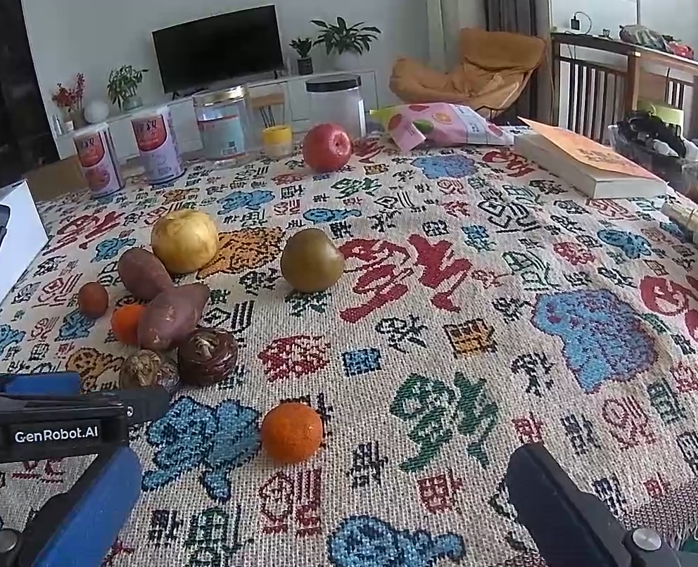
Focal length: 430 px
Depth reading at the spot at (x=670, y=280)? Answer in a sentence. Looking through the camera, the spot at (x=670, y=280) is about 0.320 meters away.
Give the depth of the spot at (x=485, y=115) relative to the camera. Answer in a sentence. From the look of it, the spot at (x=485, y=115) is 1.902 meters from the camera.
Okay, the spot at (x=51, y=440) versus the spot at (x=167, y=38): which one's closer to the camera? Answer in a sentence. Of the two, the spot at (x=51, y=440) and the spot at (x=167, y=38), the one nearest the camera is the spot at (x=51, y=440).
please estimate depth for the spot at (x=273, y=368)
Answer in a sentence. The spot at (x=273, y=368) has a depth from the camera of 0.275 meters.
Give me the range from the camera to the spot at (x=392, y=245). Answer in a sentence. The range from the camera to the spot at (x=392, y=245) is 0.402 meters.
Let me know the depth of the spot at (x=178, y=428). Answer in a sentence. The distance between the lens and the spot at (x=178, y=428) is 0.237 meters.
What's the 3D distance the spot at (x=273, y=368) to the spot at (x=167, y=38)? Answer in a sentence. Measured in 3D, the distance from the spot at (x=273, y=368) to the spot at (x=167, y=38) is 3.142 meters.
